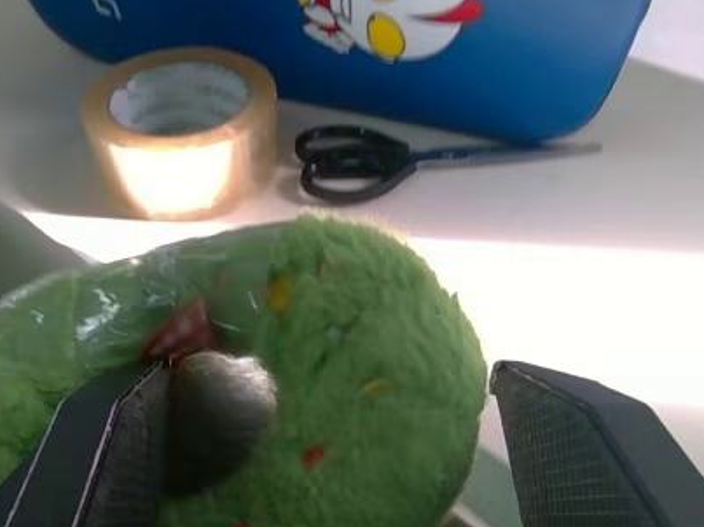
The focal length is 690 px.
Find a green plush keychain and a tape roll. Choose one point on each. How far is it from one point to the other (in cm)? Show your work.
Green plush keychain: at (355, 348), depth ~ 9.2 cm
Tape roll: at (180, 121), depth ~ 38.9 cm
Offset in the image plane ~ 13.9 cm
Depth offset = 38.9 - 9.2 = 29.7 cm
Distance = sqrt(offset in the image plane**2 + depth offset**2) = sqrt(13.9**2 + 29.7**2) = 32.8 cm
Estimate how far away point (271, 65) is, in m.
0.404
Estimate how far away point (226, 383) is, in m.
0.098
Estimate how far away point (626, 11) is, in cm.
30.2
